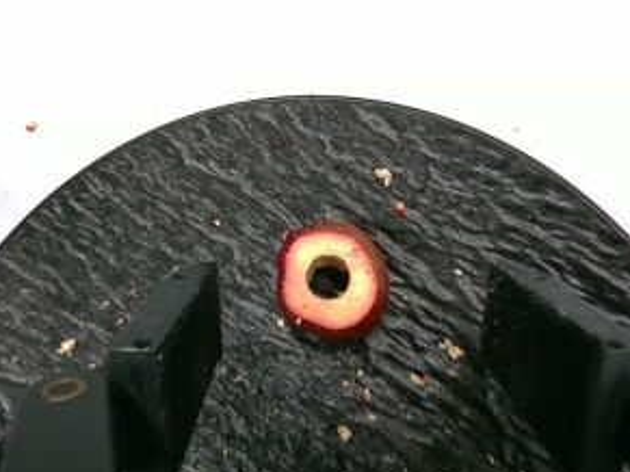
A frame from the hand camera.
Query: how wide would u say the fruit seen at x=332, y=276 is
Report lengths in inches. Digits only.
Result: 1.1
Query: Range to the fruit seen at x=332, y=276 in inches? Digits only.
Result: 4.8
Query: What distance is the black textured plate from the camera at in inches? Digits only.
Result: 5.5
